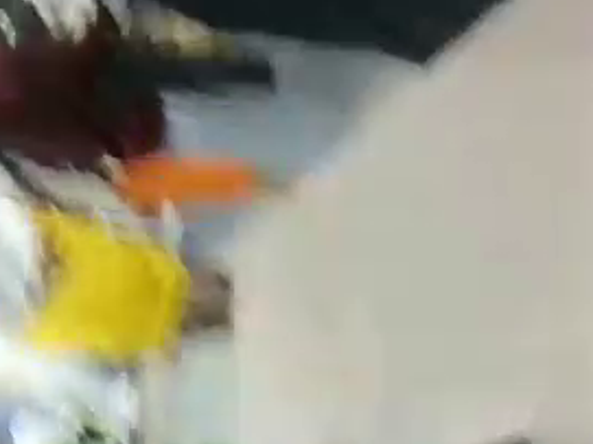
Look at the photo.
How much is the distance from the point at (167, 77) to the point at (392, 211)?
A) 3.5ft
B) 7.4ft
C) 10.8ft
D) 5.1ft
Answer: D
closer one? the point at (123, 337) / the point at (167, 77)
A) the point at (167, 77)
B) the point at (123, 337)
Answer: A
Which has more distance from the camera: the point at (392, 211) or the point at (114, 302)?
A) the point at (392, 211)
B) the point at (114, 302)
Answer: B
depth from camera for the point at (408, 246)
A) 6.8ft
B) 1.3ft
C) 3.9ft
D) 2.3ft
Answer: D
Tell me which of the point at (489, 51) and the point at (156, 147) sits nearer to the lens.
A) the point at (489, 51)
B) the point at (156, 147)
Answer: A
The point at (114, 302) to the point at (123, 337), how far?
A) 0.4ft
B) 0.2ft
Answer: A
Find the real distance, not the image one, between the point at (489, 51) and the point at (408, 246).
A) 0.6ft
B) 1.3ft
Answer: A
